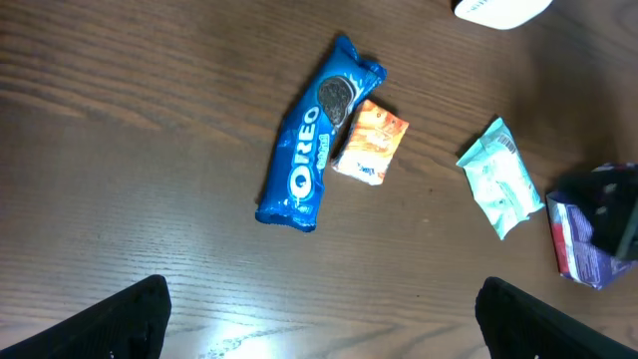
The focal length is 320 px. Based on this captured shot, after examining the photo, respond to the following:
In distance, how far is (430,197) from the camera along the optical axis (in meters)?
0.378

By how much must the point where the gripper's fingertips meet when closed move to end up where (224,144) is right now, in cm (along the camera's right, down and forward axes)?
(-9.2, -6.8, 21.4)

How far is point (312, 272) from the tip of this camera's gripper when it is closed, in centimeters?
25.8

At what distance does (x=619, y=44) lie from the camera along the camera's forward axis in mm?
442

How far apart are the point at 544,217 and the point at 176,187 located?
1.494 feet

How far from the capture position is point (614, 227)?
250 millimetres

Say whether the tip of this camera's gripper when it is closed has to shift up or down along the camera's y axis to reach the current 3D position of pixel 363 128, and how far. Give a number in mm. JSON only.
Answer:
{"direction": "up", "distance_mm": 84}

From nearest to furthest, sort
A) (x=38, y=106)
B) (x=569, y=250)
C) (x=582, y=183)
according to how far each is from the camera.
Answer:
1. (x=38, y=106)
2. (x=582, y=183)
3. (x=569, y=250)

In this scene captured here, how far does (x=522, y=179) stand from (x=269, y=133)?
0.292 m

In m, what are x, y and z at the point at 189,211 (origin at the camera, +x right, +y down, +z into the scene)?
(-0.125, 0.030, 0.306)

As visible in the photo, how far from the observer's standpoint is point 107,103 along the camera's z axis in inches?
10.97

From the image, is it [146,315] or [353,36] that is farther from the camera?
[353,36]

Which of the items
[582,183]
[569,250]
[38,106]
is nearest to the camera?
[38,106]

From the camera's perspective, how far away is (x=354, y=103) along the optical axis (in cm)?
31.2

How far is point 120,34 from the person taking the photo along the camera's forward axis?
27.7 cm

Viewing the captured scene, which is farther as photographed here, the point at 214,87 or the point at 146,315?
the point at 214,87

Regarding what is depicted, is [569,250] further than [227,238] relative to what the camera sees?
Yes

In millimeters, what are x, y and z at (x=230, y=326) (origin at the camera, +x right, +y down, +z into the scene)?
(-93, 148, 325)

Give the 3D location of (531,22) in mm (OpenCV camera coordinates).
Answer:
(260, -196, 397)

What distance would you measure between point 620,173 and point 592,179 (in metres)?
0.041

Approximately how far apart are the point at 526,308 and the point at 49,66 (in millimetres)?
356

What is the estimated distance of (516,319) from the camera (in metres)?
0.076

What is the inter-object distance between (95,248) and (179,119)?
0.138m

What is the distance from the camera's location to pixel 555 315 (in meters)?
0.069

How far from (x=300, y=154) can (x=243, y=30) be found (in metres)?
0.130

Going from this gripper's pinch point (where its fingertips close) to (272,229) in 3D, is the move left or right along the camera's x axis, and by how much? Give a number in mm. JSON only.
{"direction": "left", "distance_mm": 49}

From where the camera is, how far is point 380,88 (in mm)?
349
